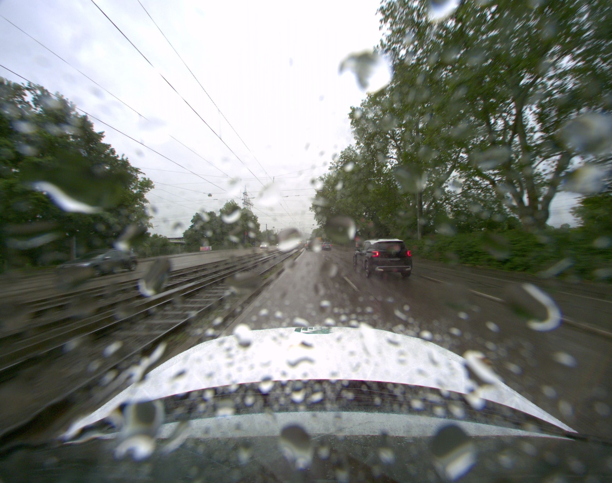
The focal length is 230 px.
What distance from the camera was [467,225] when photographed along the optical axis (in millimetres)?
16237

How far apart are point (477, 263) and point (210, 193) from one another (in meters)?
29.6

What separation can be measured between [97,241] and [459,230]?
34.4 m

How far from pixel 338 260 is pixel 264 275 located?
7722 millimetres

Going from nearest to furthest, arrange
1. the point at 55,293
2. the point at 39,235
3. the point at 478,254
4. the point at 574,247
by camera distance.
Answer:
1. the point at 574,247
2. the point at 55,293
3. the point at 478,254
4. the point at 39,235

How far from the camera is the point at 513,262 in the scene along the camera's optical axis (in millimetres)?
9550

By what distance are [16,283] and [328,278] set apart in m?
15.6

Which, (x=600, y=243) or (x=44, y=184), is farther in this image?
(x=44, y=184)

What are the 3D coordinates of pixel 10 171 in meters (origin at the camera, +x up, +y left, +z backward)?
(4.96, 21.84, -16.68)

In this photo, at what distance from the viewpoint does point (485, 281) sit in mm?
7479

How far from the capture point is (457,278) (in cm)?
838

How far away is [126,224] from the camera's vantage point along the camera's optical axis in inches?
966

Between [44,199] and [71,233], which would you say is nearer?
[44,199]

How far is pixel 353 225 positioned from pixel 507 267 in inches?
1946

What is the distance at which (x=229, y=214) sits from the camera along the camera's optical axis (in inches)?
2623

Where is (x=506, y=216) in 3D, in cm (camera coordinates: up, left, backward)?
(156, -1305, -1523)

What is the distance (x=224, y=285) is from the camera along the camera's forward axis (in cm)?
961

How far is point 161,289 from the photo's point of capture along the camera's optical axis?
343 inches

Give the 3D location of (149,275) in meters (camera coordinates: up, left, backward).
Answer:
(-1.79, 8.30, -11.78)

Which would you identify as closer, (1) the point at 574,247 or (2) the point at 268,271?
(1) the point at 574,247

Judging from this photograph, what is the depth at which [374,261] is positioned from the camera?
28.2 ft

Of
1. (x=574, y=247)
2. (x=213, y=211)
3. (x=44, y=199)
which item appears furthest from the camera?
(x=213, y=211)

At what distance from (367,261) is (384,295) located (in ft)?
4.41
